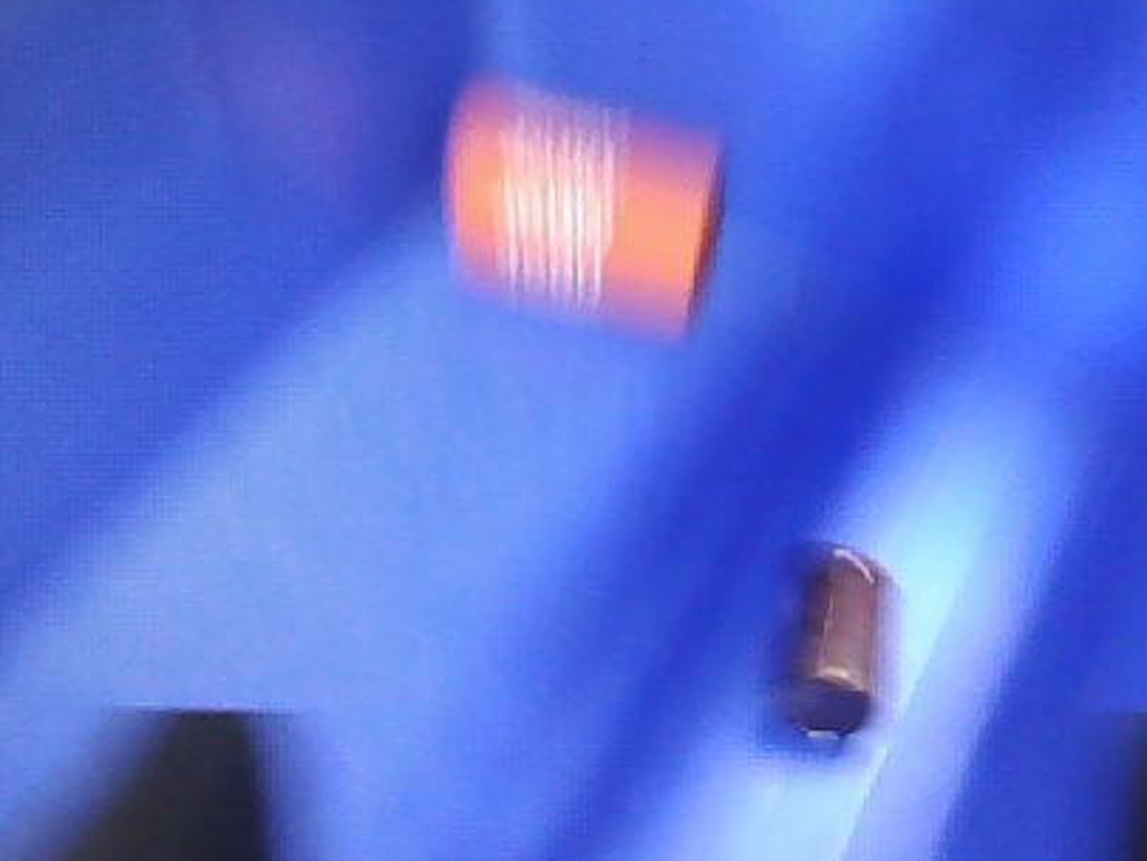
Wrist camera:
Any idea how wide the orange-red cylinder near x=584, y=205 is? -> about 8.9 cm
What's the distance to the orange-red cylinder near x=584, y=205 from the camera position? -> about 44.8 cm
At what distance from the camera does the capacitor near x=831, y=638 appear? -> about 38.0 cm
